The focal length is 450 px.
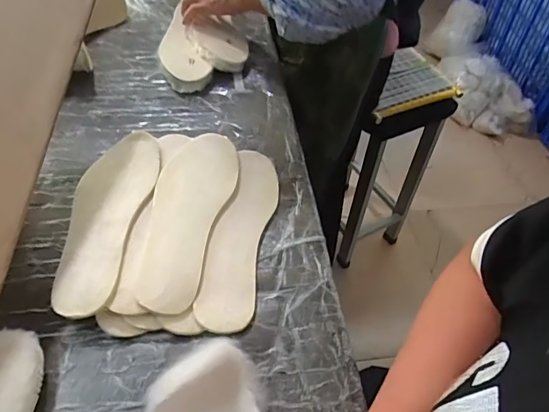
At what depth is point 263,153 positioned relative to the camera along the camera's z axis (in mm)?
620

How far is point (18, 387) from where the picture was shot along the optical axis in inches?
14.82

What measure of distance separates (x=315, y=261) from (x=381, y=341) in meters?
1.071

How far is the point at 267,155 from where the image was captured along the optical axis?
614 millimetres

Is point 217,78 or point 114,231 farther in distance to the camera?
point 217,78

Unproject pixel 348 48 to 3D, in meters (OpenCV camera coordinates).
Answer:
(0.125, -0.266, 0.763)

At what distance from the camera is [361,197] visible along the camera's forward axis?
1.237 metres

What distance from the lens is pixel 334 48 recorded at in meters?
0.757

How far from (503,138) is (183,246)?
178.0 centimetres

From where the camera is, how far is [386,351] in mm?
1460

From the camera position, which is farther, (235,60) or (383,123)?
(383,123)

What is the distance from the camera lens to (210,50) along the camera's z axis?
2.357ft

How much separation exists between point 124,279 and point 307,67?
0.471 m

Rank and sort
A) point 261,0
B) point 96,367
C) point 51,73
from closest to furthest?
point 96,367, point 51,73, point 261,0

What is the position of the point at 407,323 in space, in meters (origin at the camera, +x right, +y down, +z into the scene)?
(0.435, 0.384, 1.484)

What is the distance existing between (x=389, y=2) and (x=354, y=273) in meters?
0.943

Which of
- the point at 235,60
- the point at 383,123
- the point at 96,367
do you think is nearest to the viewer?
the point at 96,367

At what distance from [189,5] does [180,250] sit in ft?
1.486

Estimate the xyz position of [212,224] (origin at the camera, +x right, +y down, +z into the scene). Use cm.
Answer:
(-7.1, 2.1, 51.8)

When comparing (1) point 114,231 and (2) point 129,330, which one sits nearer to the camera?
(2) point 129,330

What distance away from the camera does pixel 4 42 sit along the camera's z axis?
18.94 inches

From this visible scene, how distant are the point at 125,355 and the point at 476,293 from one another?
0.320m

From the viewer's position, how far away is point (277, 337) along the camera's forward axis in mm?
443
